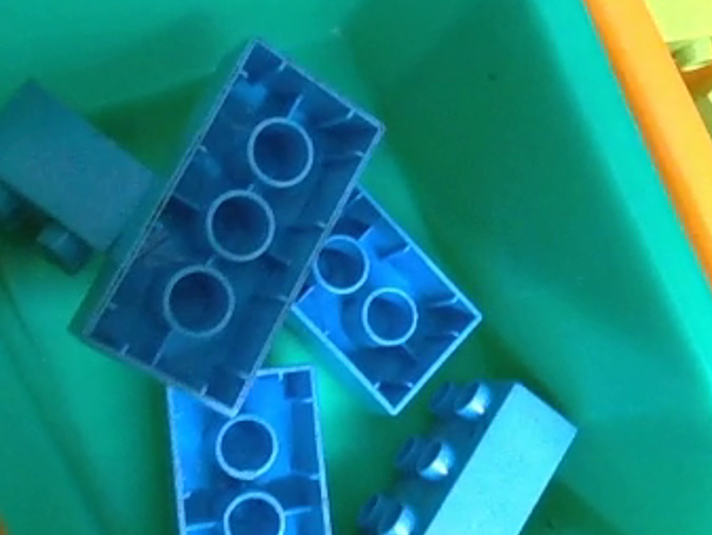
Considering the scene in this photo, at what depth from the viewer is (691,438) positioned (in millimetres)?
151

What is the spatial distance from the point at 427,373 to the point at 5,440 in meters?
0.10

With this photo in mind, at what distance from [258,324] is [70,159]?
48 millimetres

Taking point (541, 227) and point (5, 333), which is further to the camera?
point (541, 227)

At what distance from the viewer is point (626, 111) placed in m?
0.15

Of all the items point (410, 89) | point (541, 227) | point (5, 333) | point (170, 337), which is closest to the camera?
point (5, 333)

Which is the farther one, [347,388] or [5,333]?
[347,388]

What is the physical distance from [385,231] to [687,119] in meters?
0.07

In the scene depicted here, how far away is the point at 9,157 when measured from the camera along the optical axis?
5.98 inches

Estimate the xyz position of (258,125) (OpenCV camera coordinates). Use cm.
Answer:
(-1.8, -2.6, 15.1)

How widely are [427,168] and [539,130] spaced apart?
4.6 centimetres

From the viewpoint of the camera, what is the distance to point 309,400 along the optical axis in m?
0.17

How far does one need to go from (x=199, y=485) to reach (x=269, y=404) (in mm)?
22

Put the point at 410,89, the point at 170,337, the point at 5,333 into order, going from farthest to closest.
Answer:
1. the point at 410,89
2. the point at 170,337
3. the point at 5,333

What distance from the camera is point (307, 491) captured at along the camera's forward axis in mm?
174

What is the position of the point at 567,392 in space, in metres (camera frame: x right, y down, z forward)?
(0.047, 0.028, 0.182)

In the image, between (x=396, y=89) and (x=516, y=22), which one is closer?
(x=516, y=22)

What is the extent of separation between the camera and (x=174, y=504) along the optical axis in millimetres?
167

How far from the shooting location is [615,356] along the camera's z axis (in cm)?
16.1

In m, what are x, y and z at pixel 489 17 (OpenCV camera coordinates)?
(0.025, -0.047, 0.155)

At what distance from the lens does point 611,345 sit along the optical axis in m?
0.16

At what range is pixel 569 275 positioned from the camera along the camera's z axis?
16.5 cm
